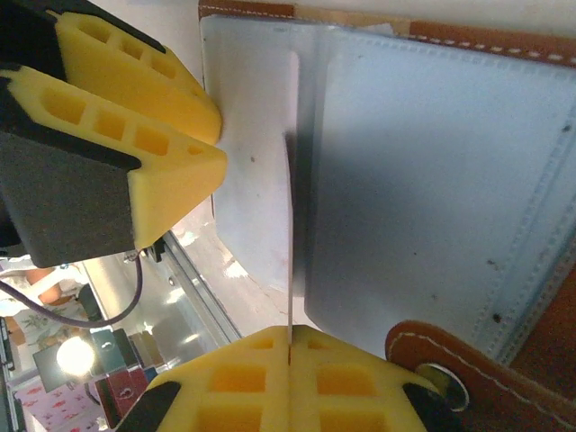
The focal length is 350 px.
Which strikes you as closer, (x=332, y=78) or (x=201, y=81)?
(x=332, y=78)

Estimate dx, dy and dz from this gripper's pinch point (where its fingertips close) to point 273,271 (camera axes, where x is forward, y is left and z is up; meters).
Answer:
(0.047, 0.007, 0.012)

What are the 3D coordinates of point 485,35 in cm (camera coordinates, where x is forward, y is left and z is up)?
(6.4, -3.6, 3.3)

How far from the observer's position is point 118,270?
745 millimetres

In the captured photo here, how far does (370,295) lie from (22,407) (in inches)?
153.19

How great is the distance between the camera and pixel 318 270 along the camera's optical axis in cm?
11.7

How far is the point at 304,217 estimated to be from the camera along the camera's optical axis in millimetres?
114

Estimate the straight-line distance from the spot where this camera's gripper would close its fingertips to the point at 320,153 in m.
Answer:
0.052

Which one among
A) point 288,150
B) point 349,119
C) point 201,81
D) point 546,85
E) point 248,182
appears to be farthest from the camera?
point 201,81

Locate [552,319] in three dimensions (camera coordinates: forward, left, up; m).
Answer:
(0.061, -0.046, -0.018)

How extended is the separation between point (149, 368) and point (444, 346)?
2.367ft

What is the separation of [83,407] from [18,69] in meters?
3.935

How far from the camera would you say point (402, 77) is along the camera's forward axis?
7.1 centimetres

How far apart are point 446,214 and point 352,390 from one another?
41 mm

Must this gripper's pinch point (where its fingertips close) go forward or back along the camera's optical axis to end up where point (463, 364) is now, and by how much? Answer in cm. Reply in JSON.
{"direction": "back", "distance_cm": 3.4}

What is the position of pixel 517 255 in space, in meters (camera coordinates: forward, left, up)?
(0.063, -0.042, -0.007)

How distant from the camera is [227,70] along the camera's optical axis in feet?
0.410

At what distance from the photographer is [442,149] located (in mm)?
69

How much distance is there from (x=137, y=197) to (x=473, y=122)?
0.275ft

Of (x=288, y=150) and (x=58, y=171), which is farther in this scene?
(x=288, y=150)

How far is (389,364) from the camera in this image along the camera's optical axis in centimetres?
7.0

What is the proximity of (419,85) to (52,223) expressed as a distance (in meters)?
0.101

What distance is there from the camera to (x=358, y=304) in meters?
0.104

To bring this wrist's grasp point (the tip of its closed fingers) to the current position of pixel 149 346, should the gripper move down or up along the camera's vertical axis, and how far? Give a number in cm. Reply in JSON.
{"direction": "down", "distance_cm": 22.9}

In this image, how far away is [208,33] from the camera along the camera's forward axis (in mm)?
129

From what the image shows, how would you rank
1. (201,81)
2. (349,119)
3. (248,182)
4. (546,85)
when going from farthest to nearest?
(201,81) > (248,182) > (349,119) > (546,85)

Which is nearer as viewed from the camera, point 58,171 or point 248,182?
point 58,171
